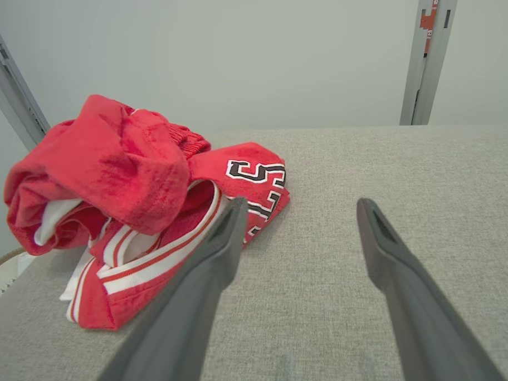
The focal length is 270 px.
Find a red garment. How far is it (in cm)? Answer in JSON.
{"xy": [113, 151], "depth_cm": 15.3}
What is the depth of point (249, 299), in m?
0.20
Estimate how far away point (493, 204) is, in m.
0.25
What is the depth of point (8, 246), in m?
0.62
